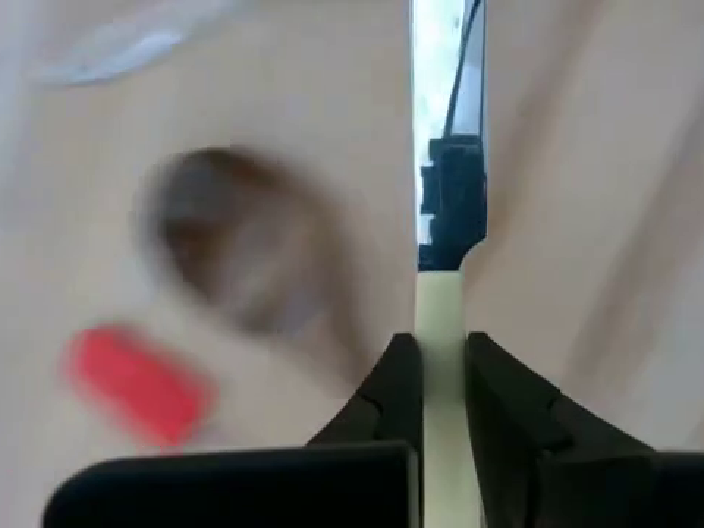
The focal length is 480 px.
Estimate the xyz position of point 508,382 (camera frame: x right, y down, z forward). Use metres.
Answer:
(0.026, 0.020, 0.076)

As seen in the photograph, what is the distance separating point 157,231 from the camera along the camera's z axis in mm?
194

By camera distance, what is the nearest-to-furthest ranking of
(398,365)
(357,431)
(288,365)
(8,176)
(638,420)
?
(357,431) < (398,365) < (638,420) < (288,365) < (8,176)

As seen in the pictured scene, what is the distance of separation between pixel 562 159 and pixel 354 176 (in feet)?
0.228

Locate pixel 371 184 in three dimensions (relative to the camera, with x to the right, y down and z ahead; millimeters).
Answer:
(7, -28, 166)

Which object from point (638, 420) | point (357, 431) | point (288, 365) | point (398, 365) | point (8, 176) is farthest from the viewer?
point (8, 176)

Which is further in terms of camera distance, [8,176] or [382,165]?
[8,176]

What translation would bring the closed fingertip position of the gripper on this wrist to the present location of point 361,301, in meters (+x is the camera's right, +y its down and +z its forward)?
(-0.017, -0.007, 0.065)

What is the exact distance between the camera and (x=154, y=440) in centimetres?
20.8

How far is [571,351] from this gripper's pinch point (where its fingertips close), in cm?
7.0

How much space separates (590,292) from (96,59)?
20.2cm

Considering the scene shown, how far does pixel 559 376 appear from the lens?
0.155 meters

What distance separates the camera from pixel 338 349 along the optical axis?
0.550 ft

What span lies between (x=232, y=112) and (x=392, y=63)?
61 millimetres

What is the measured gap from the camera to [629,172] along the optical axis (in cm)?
14.1

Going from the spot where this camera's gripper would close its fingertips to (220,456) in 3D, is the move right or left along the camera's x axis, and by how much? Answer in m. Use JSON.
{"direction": "left", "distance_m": 0.031}

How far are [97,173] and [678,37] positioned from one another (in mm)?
212

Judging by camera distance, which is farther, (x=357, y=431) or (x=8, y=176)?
(x=8, y=176)

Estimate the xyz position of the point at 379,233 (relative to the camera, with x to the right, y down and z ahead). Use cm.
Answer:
(1.0, -1.1, 16.8)

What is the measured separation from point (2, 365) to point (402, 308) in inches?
7.38

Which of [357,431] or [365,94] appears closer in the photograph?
[357,431]

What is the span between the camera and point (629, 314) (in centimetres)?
14.6

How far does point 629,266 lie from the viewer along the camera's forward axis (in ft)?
0.472

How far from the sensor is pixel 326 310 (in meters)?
0.164

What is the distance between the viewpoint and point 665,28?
0.133 meters

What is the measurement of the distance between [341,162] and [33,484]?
0.685ft

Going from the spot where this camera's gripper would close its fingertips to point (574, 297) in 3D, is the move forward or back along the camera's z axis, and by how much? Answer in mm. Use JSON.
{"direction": "forward", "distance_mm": 42}
